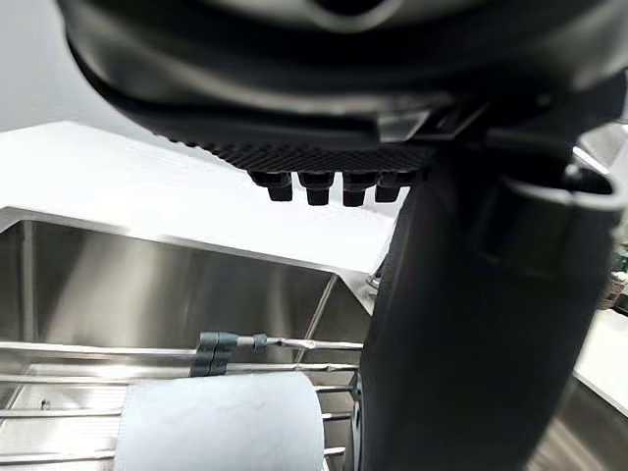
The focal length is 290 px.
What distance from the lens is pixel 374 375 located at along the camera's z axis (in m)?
0.070

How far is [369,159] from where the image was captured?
6.6 centimetres

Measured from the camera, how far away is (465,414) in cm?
5.4

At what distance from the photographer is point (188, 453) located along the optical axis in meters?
0.160

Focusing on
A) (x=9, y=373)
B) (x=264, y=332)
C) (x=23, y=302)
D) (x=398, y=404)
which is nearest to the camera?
(x=398, y=404)

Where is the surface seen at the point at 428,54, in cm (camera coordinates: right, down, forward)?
(1.4, -2.7, 4.0)

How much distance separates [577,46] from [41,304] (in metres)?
0.461

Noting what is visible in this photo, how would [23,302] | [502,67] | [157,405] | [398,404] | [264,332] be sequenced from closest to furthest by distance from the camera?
[502,67] → [398,404] → [157,405] → [23,302] → [264,332]

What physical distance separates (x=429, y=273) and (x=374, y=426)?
41 mm

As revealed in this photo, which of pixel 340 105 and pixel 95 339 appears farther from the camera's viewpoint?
pixel 95 339

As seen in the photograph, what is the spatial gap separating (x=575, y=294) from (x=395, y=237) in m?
0.032

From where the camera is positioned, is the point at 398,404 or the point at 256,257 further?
the point at 256,257

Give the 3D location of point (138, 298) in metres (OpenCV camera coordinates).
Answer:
(-0.235, 0.061, 0.368)

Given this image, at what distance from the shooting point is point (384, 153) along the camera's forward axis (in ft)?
0.201

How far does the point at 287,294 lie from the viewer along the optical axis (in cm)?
44.8

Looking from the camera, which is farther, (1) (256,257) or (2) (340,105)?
(1) (256,257)

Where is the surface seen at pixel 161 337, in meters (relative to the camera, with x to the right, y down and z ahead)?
(-0.218, 0.114, 0.387)

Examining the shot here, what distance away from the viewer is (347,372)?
0.338m

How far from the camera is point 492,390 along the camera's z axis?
0.051m

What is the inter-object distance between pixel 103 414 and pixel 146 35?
26.9 centimetres

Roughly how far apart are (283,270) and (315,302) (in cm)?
7.7

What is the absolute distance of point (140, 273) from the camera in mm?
363

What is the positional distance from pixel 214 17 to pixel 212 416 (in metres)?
0.197
